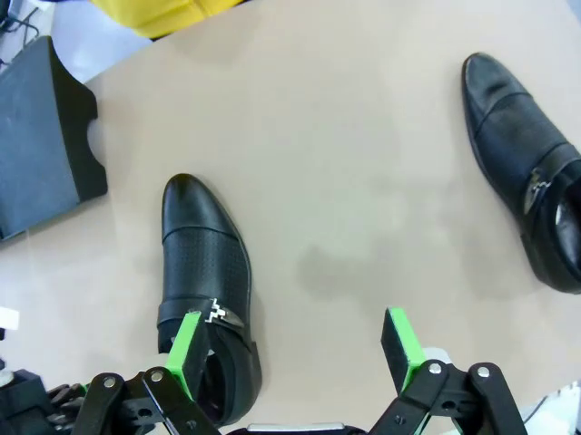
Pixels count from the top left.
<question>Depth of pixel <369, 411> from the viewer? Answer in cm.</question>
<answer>33.4 cm.</answer>
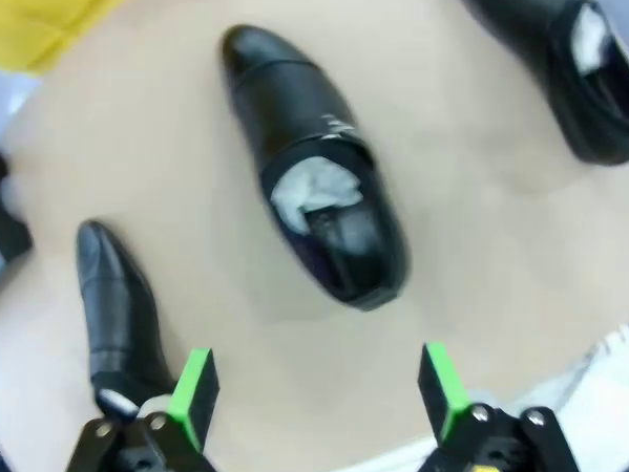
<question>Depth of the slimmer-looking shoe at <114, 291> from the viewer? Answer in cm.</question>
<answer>33.8 cm.</answer>
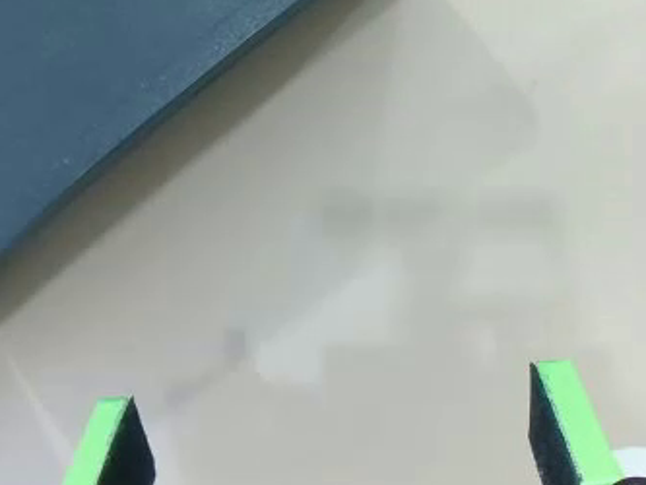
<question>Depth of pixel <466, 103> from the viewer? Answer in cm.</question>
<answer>24.3 cm.</answer>
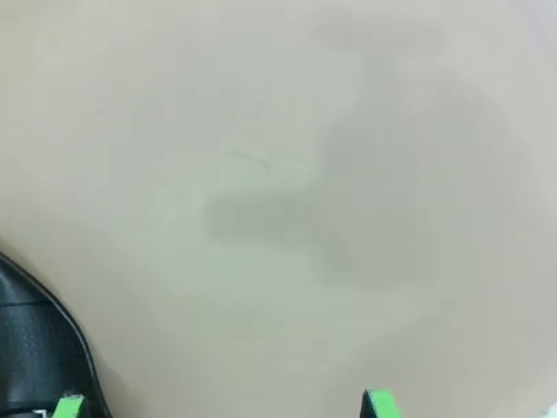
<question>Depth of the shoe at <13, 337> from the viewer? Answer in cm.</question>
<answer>29.7 cm.</answer>
